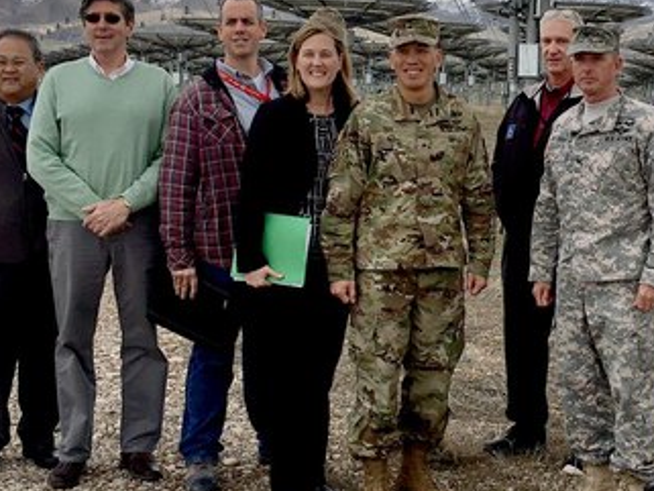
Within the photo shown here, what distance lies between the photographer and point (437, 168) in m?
4.41

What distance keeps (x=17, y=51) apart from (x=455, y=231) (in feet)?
8.03

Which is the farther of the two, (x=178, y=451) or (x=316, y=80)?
(x=178, y=451)

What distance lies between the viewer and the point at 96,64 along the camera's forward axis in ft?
16.5

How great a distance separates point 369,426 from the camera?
14.8 feet

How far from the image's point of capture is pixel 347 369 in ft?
23.8

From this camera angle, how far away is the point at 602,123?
166 inches

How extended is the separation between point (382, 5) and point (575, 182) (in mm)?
26141

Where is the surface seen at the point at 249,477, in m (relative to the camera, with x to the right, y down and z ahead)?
(-0.36, 1.14, 5.23)

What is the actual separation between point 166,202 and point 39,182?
63 centimetres

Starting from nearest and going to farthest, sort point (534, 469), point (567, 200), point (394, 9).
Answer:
point (567, 200) → point (534, 469) → point (394, 9)

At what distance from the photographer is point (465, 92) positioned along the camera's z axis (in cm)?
7263

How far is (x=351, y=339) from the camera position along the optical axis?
15.0ft

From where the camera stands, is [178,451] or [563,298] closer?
[563,298]

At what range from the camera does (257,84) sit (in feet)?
16.4

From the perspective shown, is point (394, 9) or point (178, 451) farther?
point (394, 9)

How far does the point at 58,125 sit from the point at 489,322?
4.98 meters

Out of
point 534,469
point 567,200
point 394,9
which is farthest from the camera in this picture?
point 394,9

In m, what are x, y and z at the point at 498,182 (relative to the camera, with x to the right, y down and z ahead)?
(0.91, -0.33, 5.28)

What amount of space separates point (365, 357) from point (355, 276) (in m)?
0.36

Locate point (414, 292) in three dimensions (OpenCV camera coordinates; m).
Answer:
(0.39, 0.21, 4.48)

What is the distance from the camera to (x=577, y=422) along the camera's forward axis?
4.42 m

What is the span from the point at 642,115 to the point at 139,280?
2.50 metres
